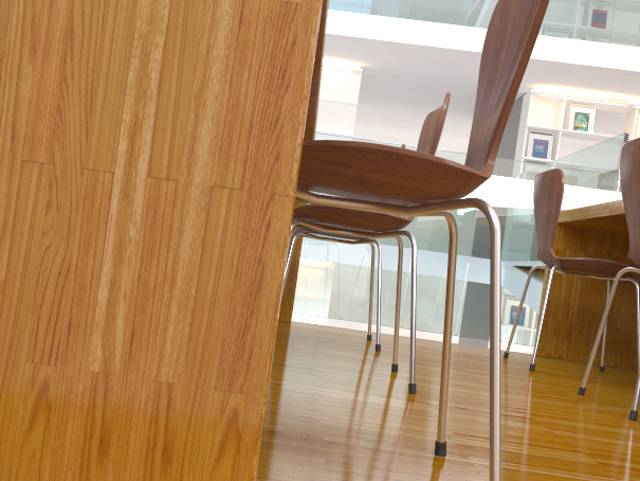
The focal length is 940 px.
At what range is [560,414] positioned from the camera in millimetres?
2154

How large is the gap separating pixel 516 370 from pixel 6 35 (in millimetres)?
2680

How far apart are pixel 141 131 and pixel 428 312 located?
11.1 feet

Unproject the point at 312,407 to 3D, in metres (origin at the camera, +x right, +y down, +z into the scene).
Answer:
(-0.01, 0.31, 1.72)

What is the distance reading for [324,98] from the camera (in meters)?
9.87

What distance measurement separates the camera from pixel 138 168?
27.4 inches

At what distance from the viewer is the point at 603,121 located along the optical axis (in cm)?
1132

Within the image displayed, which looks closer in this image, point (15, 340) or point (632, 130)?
point (15, 340)

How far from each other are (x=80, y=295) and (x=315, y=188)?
56cm

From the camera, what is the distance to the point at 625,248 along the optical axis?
4014mm

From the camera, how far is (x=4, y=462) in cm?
69

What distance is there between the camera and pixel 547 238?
3390mm

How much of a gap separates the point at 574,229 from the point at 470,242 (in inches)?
16.8

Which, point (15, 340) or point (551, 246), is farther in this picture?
point (551, 246)

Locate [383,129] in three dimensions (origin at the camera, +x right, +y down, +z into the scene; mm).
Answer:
(924, -1629, 14032)

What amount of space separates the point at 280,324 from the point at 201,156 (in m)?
2.99

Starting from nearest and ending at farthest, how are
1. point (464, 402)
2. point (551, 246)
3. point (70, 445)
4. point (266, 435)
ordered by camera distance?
point (70, 445) < point (266, 435) < point (464, 402) < point (551, 246)

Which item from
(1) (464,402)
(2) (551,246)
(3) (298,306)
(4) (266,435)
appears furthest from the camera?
(3) (298,306)

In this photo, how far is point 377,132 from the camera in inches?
553

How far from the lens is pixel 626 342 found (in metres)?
4.01

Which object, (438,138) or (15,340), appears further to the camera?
(438,138)

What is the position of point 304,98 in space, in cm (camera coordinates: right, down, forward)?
(-1, -11, 70)

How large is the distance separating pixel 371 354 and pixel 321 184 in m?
1.85
